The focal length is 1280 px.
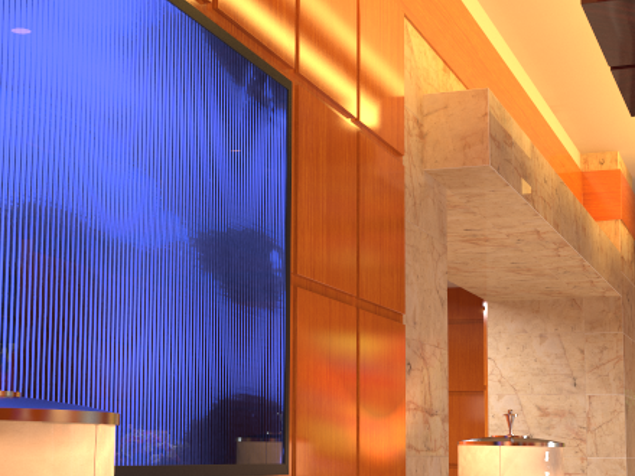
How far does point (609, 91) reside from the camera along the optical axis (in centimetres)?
1081

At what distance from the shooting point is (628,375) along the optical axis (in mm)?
12904

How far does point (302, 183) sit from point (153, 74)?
55.9 inches

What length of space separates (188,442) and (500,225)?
17.3ft

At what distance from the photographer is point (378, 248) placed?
5.99 m

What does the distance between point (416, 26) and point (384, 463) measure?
242cm

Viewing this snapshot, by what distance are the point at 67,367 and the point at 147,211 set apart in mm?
634

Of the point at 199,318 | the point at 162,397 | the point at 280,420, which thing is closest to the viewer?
the point at 162,397

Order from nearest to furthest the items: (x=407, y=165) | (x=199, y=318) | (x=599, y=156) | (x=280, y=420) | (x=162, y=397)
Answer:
(x=162, y=397) < (x=199, y=318) < (x=280, y=420) < (x=407, y=165) < (x=599, y=156)

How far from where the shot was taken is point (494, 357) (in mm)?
12961

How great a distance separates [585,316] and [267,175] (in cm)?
872

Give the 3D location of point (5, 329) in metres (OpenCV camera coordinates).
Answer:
(-0.72, 0.21, 2.89)

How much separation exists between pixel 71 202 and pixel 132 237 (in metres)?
0.34

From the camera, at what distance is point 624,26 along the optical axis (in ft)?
21.0

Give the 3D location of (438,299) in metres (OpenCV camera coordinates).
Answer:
(0.66, 0.34, 7.21)

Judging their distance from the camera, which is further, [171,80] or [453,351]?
[453,351]

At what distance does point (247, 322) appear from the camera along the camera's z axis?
14.1 ft

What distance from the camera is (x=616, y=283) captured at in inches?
485

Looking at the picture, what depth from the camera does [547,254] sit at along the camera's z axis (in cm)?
1002

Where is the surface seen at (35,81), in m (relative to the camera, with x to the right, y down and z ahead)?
(-0.69, -0.38, 3.07)

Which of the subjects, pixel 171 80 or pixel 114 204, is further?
pixel 171 80

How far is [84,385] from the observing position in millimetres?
3223

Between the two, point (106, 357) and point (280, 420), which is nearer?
point (106, 357)
